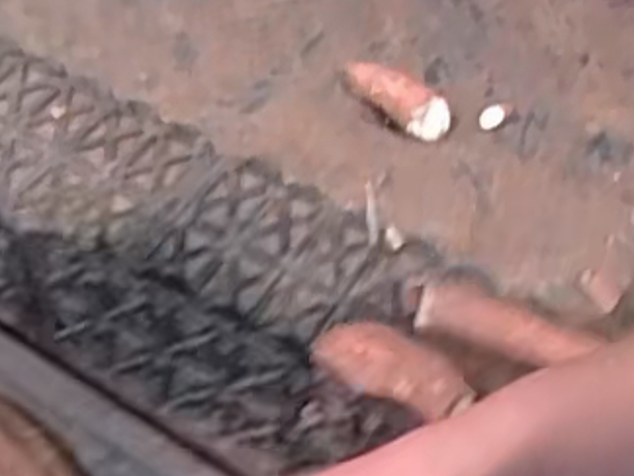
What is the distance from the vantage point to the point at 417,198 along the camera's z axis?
799 mm

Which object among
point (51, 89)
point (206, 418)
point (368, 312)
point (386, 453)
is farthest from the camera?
point (51, 89)

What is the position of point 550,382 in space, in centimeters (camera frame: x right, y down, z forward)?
(9.3, 5.8, 45.0)

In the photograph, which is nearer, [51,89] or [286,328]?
[286,328]

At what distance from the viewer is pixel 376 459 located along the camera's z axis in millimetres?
444

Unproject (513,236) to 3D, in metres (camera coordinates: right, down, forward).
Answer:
(0.137, -0.001, 0.789)

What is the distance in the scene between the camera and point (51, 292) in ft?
2.188

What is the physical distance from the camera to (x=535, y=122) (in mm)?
852

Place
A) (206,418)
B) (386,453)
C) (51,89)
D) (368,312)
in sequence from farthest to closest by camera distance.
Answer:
(51,89), (368,312), (206,418), (386,453)

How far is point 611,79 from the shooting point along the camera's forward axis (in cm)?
88.2

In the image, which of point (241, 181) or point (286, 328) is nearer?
point (286, 328)

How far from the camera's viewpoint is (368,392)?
25.89 inches

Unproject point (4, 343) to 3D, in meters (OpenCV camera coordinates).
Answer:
(-0.187, 0.063, 0.692)

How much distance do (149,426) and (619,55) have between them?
0.488 meters

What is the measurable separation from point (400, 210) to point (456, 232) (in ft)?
0.138

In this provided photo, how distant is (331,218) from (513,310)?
5.94 inches

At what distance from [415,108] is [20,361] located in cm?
33.3

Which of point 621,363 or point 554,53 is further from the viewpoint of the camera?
point 554,53

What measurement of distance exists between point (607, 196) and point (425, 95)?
0.495 ft

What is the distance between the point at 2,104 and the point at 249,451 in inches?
13.48

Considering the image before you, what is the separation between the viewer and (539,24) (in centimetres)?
92.4

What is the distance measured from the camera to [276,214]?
79.1 centimetres

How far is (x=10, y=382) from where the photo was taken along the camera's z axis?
0.667 metres
